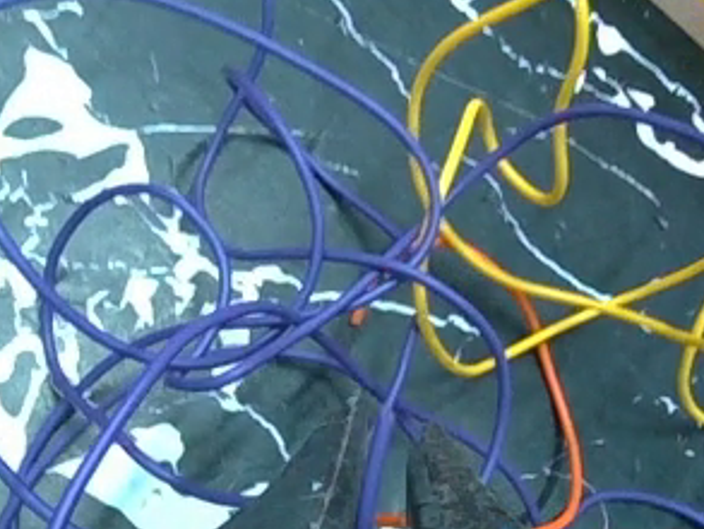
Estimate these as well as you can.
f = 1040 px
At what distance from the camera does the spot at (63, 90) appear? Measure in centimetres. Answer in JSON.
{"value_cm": 18.9}
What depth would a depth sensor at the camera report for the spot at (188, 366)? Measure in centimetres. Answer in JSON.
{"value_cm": 17.6}
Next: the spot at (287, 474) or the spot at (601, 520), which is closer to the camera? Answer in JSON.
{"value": "spot at (287, 474)"}
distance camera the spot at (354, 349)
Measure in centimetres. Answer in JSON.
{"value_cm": 18.9}
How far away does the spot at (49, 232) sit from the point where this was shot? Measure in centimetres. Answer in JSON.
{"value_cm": 17.9}
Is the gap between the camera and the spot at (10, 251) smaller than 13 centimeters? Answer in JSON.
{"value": false}
